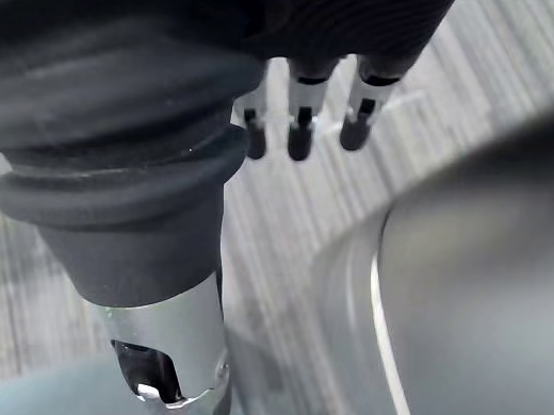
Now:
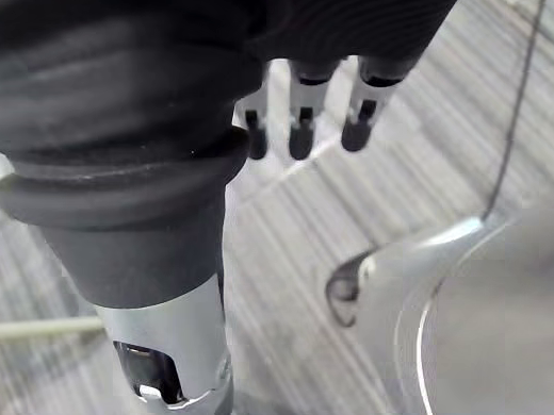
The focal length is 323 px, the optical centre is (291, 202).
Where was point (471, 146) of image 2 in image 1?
hidden
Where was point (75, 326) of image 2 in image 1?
hidden
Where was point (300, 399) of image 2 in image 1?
[287, 355]
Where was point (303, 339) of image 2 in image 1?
[304, 299]
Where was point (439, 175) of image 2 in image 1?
hidden
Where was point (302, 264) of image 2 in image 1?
[322, 225]
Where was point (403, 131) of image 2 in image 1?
[466, 114]
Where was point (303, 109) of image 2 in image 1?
on the gripper
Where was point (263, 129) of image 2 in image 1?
on the gripper
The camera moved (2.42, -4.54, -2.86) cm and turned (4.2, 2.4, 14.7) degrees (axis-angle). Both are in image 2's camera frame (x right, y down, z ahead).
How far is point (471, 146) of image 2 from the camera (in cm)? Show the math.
Same point in image 1: hidden, so can't triangulate
Estimated depth ≈ 58.1 cm
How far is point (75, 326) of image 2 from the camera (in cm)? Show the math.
Same point in image 1: hidden, so can't triangulate
Estimated depth ≈ 59.9 cm
